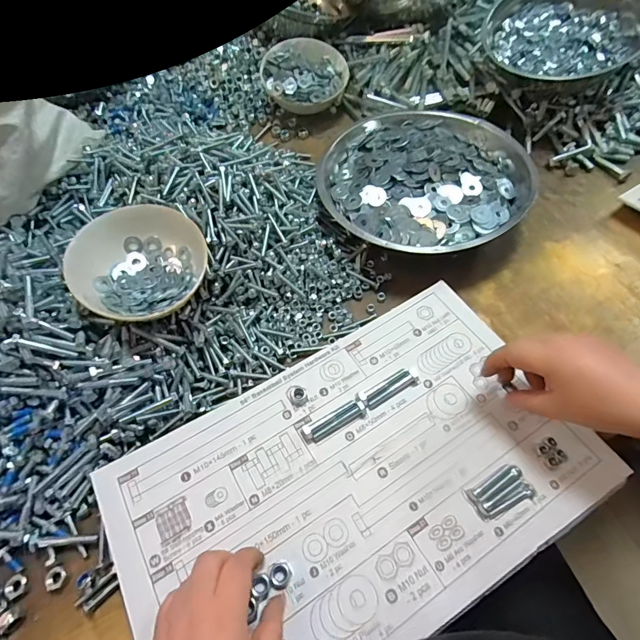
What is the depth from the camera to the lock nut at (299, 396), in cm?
39.2
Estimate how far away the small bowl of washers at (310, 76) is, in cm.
65.7
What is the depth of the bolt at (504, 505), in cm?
32.9
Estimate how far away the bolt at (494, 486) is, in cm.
33.8
